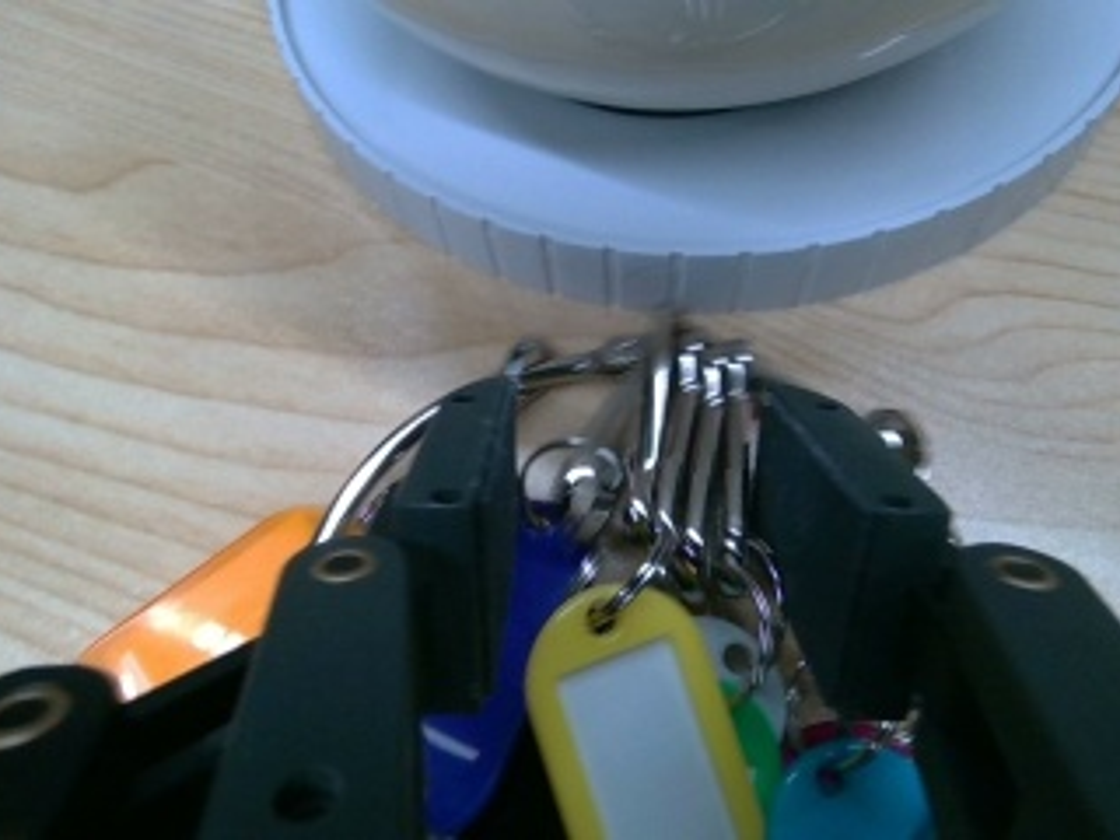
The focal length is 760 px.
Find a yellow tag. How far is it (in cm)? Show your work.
Location: (631, 722)
Edge pixels: (545, 755), (722, 698)
Span in pixels = √((722 − 545)² + (755 − 698)²) = 186 px
Physical span ≈ 2.1 cm
Distance = focal length × physical span ÷ span in pixels = 760 × 2.1 ÷ 186 = 8.6 cm
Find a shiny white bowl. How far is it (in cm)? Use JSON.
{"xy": [621, 54], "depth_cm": 8.7}
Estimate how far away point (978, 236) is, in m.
0.12
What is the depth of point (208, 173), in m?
0.15
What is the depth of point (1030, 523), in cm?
10.8
